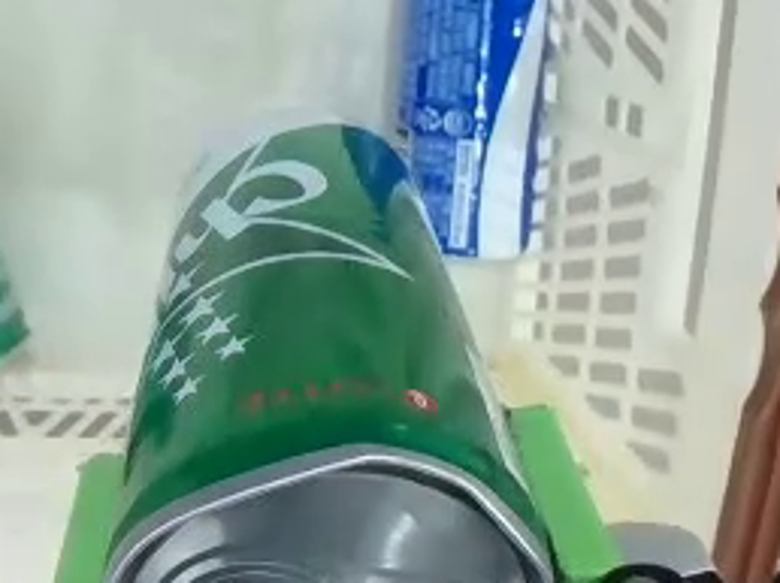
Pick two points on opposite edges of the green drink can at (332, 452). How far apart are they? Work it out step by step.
True span ≈ 4.2 cm
Edges: (122, 505), (501, 411)
Apparent span = √((501 - 122)² + (505 - 411)²) = 390 px
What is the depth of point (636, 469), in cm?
31.0
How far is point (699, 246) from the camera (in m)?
0.288
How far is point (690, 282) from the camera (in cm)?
29.1
